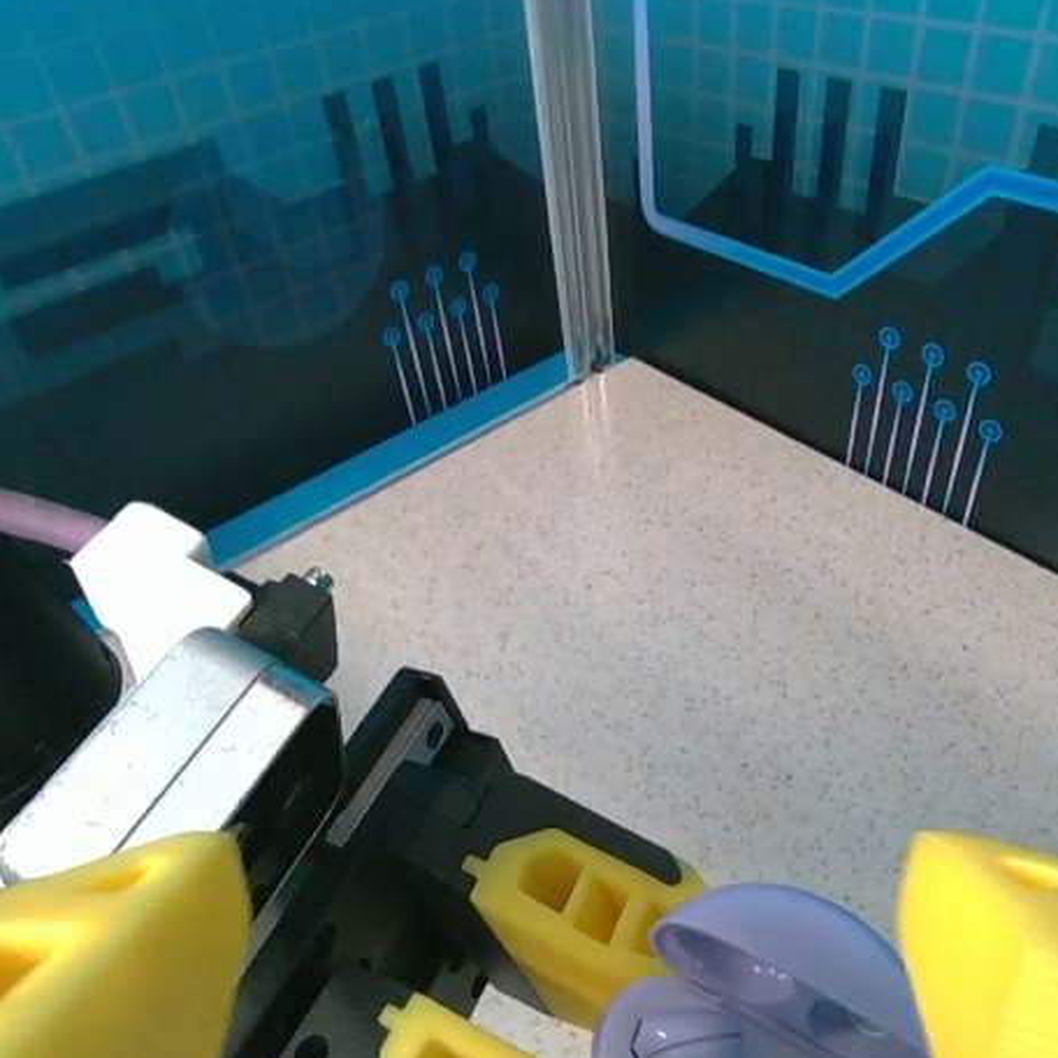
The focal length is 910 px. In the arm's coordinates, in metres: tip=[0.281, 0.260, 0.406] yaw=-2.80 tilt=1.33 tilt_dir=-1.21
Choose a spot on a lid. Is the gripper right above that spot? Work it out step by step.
Lid: at (773, 950)
Spot straight below the gripper: below the image
Error right in the image: about 0.026 m
Error up in the image: about 0.014 m
Image right, in the arm's axes = (cos(yaw), sin(yaw)) = (cos(-2.80), sin(-2.80)) = (-0.942, -0.335)
Image up, in the arm's axes = (-sin(yaw), cos(yaw)) = (0.335, -0.942)
Move = error right * image right + error up * image up = 0.026 * (-0.942, -0.335) + 0.014 * (0.335, -0.942) = (-0.020, -0.022) m
Goal = tip + move = (0.281, 0.260) + (-0.020, -0.022) = (0.261, 0.238) m
Length of the move = sqrt((-0.020)^2 + (-0.022)^2) = 0.030 m
Lined up (within 0.02 m)? 0.030 >= 0.02, so no
